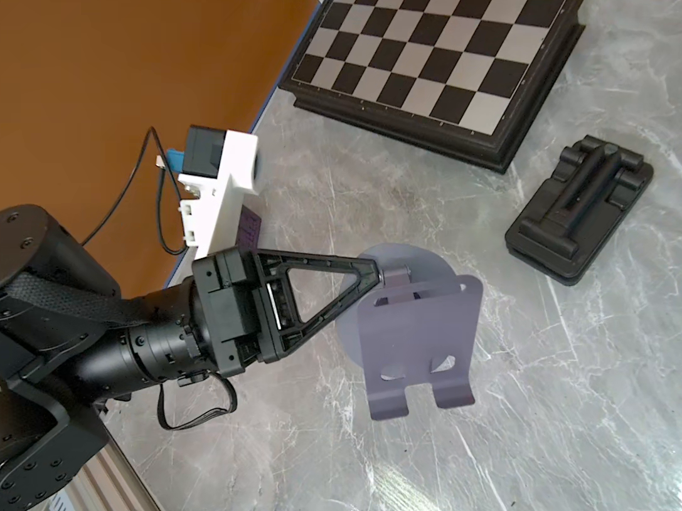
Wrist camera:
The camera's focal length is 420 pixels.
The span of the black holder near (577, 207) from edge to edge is 7.0 cm.
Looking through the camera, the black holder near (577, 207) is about 34.9 cm away.
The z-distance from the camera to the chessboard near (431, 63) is 44.7 cm.
